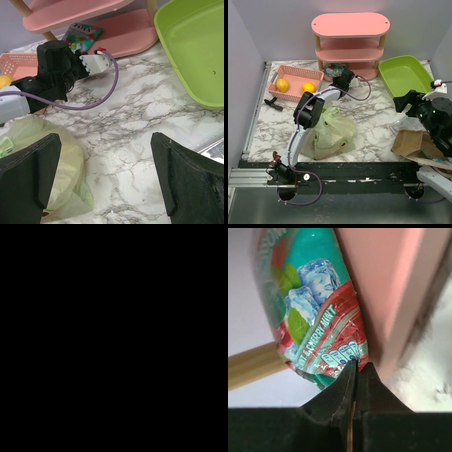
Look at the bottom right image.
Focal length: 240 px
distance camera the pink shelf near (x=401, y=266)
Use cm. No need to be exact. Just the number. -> 9
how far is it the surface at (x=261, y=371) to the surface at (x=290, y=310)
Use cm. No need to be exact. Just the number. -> 10
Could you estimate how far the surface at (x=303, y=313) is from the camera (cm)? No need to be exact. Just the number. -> 15
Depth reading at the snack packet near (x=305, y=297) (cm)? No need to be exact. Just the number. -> 14
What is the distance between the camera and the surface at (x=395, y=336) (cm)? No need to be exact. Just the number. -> 13
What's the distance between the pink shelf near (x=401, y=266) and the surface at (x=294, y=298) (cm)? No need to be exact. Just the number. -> 7
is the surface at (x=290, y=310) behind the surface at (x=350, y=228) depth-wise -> Yes
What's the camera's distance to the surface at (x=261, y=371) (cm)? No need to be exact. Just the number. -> 23
